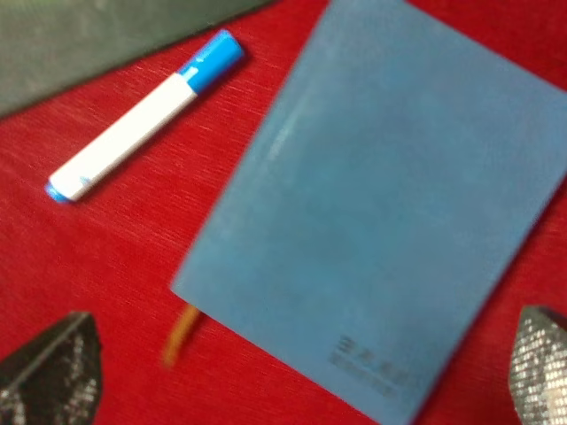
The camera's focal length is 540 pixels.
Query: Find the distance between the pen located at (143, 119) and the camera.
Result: approximately 31.7 centimeters
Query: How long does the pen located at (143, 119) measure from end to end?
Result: approximately 14.3 centimeters
